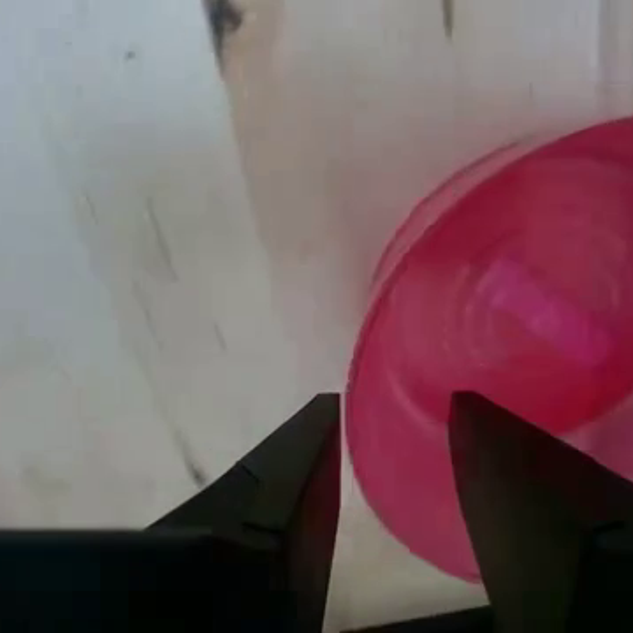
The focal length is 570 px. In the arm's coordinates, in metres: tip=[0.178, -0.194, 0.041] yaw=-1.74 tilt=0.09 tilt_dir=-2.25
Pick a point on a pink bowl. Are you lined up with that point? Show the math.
Pink bowl: pixel (632, 283)
Going straight down, the gripper lands at: (352, 314)
Error right in the image ≈ 0.078 m
Error up in the image ≈ 0.009 m
Image right, in the arm's axes = (cos(yaw), sin(yaw)) = (cos(-1.74), sin(-1.74)) = (-0.168, -0.986)
Image up, in the arm's axes = (-sin(yaw), cos(yaw)) = (0.986, -0.168)
Move = error right · image right + error up · image up = 0.078 · (-0.168, -0.986) + 0.009 · (0.986, -0.168) = (-0.004, -0.078) m
Goal = tip + move = (0.178, -0.194) + (-0.004, -0.078) = (0.174, -0.272) m
Length of the move = √((-0.004)² + (-0.078)²) = 0.078 m
Lined up (within 0.02 m)? 0.078 ≥ 0.02, so no
